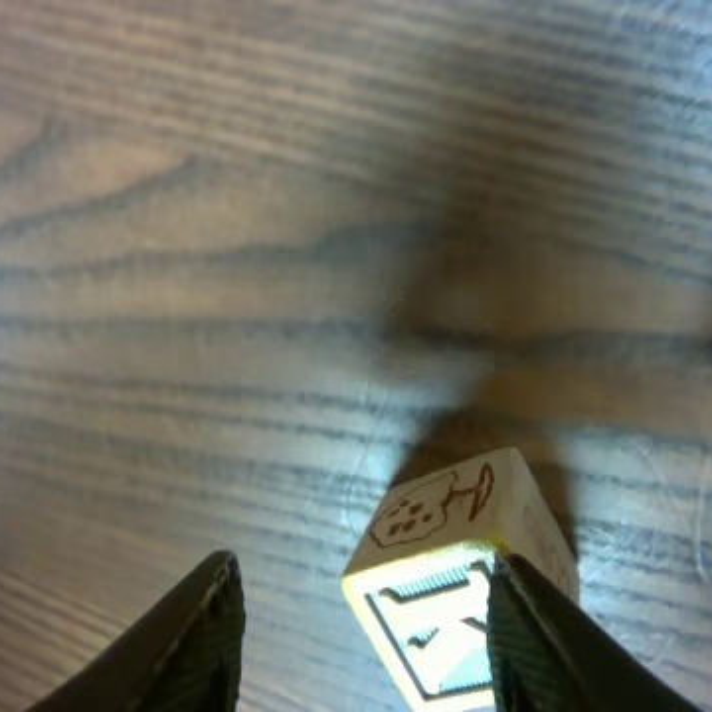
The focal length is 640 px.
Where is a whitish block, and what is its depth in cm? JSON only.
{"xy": [461, 515], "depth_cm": 10.7}
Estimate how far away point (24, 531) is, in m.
0.169
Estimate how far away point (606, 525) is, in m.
0.122
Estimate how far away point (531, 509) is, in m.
0.113
